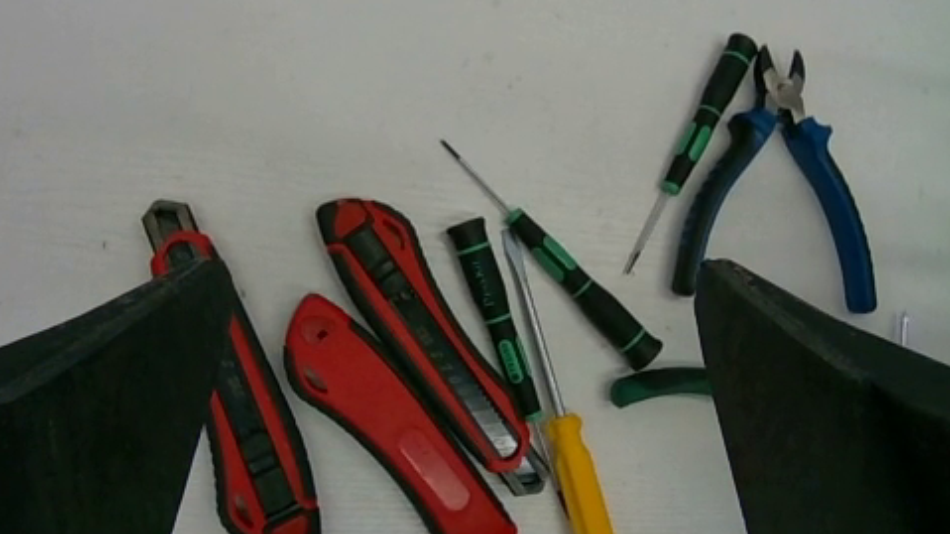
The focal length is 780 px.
Q1. If tape were laid horizontally from the left edge of the picture, which would it reach only using more tape, the blue pliers @ 820,165 or the yellow screwdriver @ 576,477?
A1. The blue pliers

Q2. Assuming grippers parked at each side edge of the image and the closer one picks things up, will the left gripper pick up the short screwdriver @ 709,110?
A2. No

Q3. The arm must reach the blue pliers @ 820,165, starting from the yellow screwdriver @ 576,477; which direction across the image is that, right or left?
A3. Right

Q4. If the gripper was sweeping rightward in the camera view to line up with the short screwdriver @ 709,110 and stopped now, which describes its error, stopped short or overshot?
A4. Stopped short

